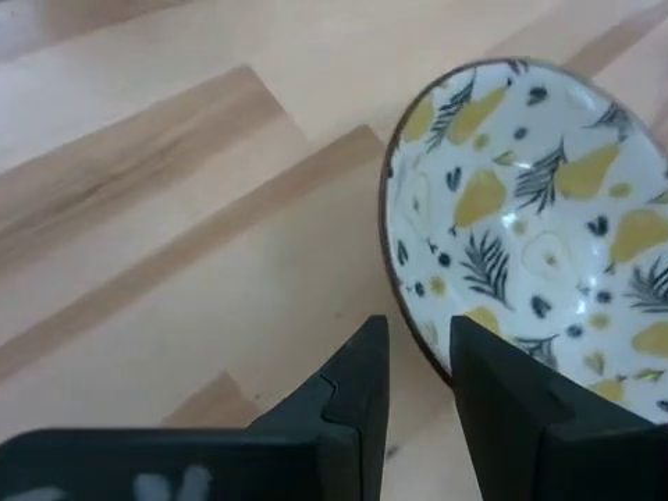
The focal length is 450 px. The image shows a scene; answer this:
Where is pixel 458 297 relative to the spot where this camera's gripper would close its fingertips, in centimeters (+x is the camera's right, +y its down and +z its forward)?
(2.5, -0.2, 5.5)

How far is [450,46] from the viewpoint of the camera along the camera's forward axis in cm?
21.2

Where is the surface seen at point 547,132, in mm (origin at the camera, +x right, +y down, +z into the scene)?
(76, -42, 154)

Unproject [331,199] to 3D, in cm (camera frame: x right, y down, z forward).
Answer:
(0.0, -1.9, 16.9)

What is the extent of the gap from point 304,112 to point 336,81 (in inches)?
0.86

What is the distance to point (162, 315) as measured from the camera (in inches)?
5.56

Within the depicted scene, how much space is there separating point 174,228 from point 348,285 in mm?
61

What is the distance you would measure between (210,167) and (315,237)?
43 millimetres

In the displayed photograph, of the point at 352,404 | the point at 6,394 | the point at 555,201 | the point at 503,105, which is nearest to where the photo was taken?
the point at 352,404

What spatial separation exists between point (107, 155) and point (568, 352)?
0.549 ft

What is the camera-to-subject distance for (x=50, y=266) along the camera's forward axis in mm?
137

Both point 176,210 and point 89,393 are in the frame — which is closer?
point 89,393

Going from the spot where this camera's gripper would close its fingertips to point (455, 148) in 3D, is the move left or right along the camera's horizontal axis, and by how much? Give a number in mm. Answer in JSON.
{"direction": "right", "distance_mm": 21}

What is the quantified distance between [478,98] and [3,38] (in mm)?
150

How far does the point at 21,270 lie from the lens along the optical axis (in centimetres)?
13.4

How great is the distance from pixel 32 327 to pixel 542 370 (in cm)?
13.1

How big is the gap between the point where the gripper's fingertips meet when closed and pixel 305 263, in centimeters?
6.2

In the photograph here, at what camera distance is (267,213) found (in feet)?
0.526

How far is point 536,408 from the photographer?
0.199 feet

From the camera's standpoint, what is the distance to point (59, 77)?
15.3cm

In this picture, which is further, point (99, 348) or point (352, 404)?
point (99, 348)

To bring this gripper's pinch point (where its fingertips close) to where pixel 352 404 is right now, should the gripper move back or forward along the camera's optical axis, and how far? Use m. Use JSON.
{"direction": "back", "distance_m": 0.043}

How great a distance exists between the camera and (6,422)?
12.3cm

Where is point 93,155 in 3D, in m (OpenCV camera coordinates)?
(-0.075, -0.030, 0.149)

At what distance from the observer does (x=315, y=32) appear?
190 mm

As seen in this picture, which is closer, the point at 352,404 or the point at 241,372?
the point at 352,404

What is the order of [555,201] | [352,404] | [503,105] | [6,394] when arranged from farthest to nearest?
[555,201] > [503,105] > [6,394] > [352,404]
